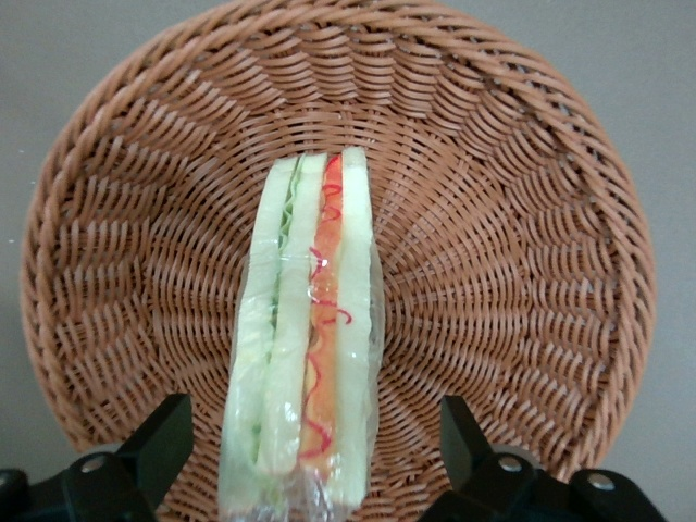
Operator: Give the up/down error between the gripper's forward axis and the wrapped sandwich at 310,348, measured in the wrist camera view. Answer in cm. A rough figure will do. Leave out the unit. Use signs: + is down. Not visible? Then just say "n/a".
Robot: -3
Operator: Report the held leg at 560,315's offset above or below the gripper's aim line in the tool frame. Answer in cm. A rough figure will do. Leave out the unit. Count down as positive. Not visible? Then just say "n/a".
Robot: n/a
